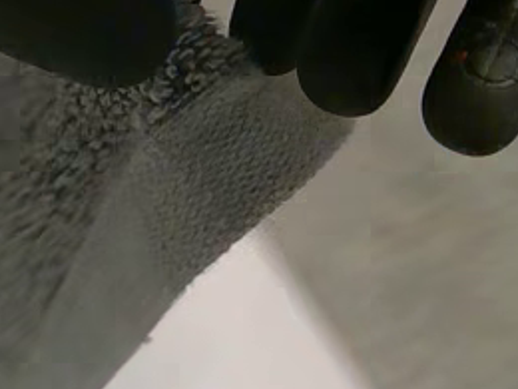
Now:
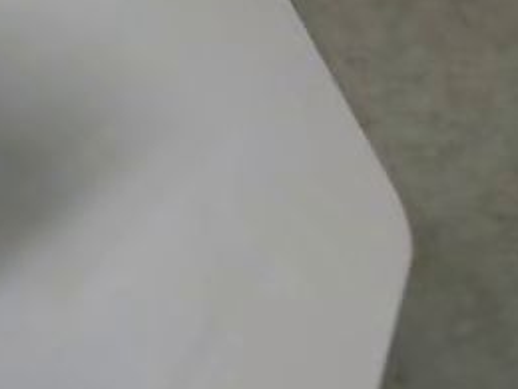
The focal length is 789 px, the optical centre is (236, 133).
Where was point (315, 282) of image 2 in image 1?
out of view
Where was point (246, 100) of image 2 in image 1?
out of view
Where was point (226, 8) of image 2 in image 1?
[240, 324]
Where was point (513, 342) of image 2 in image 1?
out of view
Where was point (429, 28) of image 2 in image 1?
[430, 322]
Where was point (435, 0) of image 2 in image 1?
[432, 297]
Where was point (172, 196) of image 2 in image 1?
out of view
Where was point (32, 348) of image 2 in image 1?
out of view
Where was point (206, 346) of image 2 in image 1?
out of view
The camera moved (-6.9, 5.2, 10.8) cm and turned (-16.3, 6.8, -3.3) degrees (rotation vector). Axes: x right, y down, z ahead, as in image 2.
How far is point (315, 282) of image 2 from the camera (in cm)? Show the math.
Match in image 1: out of view, so can't triangulate
Estimated depth ≈ 46.8 cm
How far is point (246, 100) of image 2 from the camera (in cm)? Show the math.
Match in image 1: out of view, so can't triangulate
Estimated depth ≈ 49.7 cm
